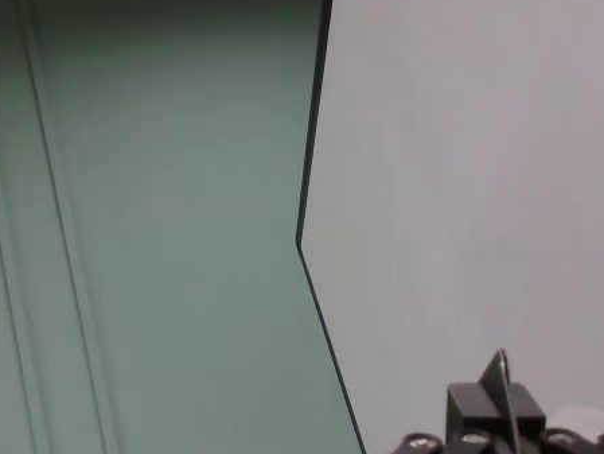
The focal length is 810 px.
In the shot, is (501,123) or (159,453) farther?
(159,453)

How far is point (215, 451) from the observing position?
1.444m

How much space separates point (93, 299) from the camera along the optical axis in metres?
1.530

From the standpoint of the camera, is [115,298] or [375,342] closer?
[375,342]

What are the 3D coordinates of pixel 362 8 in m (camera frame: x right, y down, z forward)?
(0.038, -0.136, 0.523)

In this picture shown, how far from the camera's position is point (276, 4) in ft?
6.285

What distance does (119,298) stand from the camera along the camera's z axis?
1.539m

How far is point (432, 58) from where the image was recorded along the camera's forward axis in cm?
42.9

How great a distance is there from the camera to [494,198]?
393 millimetres

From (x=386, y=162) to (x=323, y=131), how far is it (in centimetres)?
16.6

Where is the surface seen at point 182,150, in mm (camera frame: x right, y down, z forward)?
(-250, -160, 1704)

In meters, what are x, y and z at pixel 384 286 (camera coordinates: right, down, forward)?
(0.062, 0.045, 0.618)

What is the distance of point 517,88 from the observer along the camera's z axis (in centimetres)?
34.9

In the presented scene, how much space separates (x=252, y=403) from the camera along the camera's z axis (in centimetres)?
149.5

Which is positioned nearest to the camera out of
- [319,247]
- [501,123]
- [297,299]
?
[501,123]

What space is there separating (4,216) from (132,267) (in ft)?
0.868

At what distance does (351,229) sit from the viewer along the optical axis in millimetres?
678

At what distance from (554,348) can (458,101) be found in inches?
5.09

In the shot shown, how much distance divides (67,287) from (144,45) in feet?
1.931

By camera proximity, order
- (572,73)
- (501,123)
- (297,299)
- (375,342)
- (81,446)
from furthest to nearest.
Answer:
(297,299) > (81,446) > (375,342) > (501,123) > (572,73)

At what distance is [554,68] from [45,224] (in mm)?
1399

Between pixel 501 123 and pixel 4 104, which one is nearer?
pixel 501 123

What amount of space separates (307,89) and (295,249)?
15.45 inches
